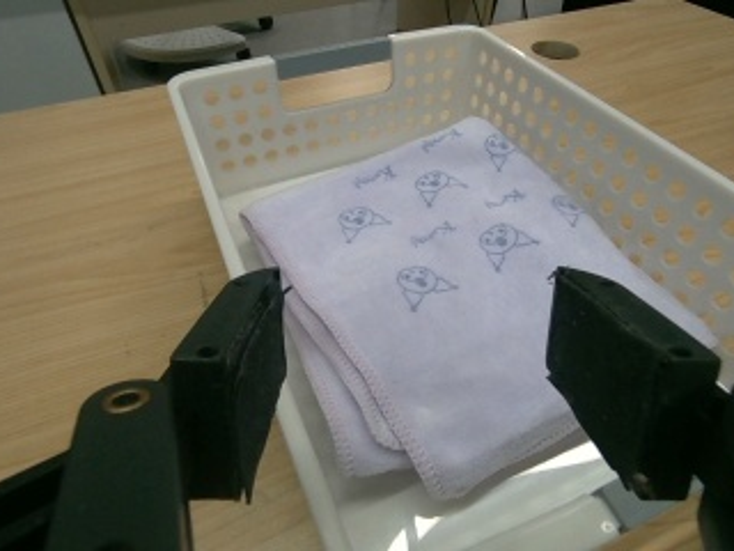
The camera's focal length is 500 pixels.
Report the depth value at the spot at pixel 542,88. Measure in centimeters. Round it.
That's 29 cm.
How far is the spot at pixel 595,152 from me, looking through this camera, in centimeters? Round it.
Close to 27 cm.
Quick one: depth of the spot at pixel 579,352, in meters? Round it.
The depth is 0.09 m.
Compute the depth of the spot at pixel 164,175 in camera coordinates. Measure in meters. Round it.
Close to 0.36 m.
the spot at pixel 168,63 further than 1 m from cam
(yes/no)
yes
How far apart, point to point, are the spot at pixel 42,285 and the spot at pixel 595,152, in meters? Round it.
Roughly 0.32 m in a straight line.
